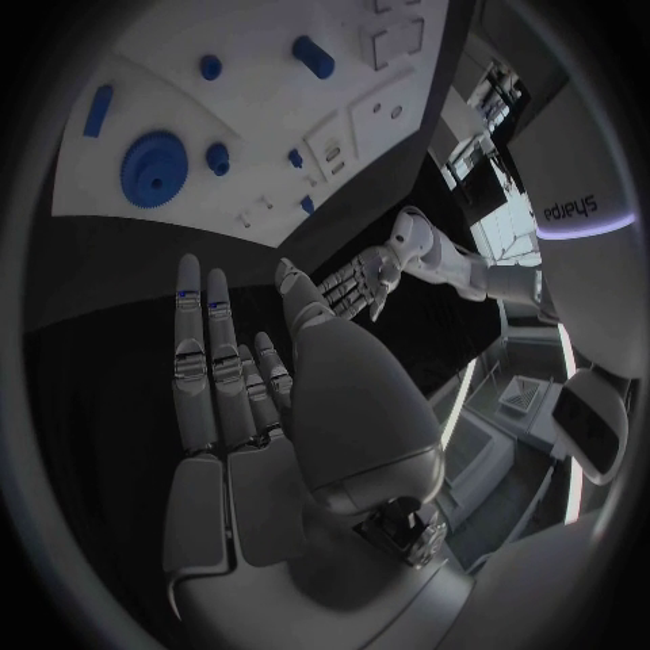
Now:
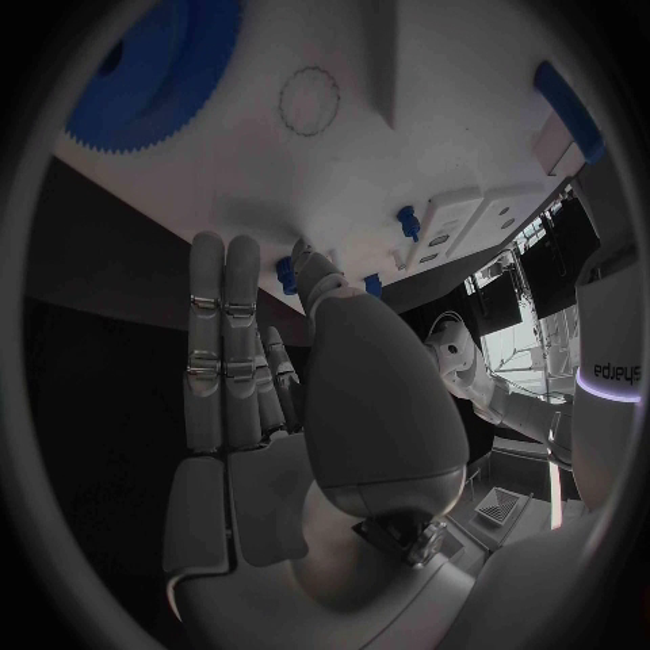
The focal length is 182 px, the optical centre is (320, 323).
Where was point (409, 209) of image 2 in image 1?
[294, 151]
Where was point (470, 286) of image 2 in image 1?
[451, 180]
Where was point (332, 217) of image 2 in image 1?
[248, 182]
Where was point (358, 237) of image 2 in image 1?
[271, 182]
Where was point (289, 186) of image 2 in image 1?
[220, 183]
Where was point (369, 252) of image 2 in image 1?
[287, 185]
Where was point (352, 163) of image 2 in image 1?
[242, 157]
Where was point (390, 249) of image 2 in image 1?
[303, 176]
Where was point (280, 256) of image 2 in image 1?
[233, 214]
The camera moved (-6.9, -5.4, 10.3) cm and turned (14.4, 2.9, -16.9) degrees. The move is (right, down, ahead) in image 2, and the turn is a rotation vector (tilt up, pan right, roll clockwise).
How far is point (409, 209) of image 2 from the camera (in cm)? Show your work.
Match in image 1: (294, 151)
Lens distortion: too large to triangulate
Depth by eye ≈ 11.7 cm
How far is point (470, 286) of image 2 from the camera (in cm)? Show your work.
Match in image 1: (451, 180)
Lens distortion: too large to triangulate
Depth by eye ≈ 129.9 cm
